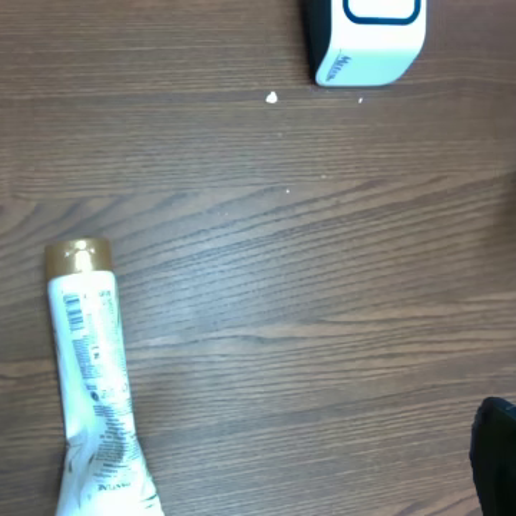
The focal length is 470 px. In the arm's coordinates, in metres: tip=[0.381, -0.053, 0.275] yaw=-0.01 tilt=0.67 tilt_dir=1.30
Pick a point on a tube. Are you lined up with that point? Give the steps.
Tube: at (108, 482)
Spot straight below the gripper: (145, 368)
Gap right in the picture ~ -0.024 m
Gap up in the picture ~ -0.071 m
Picture right, in the arm's axes = (cos(yaw), sin(yaw)) = (cos(-0.01), sin(-0.01)) = (1.000, -0.010)
Picture up, in the arm's axes = (-sin(yaw), cos(yaw)) = (0.010, 1.000)
Move = gap right * picture right + gap up * picture up = -0.024 * (1.000, -0.010) + (-0.071) * (0.010, 1.000) = (-0.025, -0.071) m
Target = tip + move = (0.381, -0.053) + (-0.025, -0.071) = (0.356, -0.124) m
Length of the move = sqrt((-0.025)**2 + (-0.071)**2) = 0.075 m
Lined up (within 0.02 m)? 0.075 >= 0.02, so no
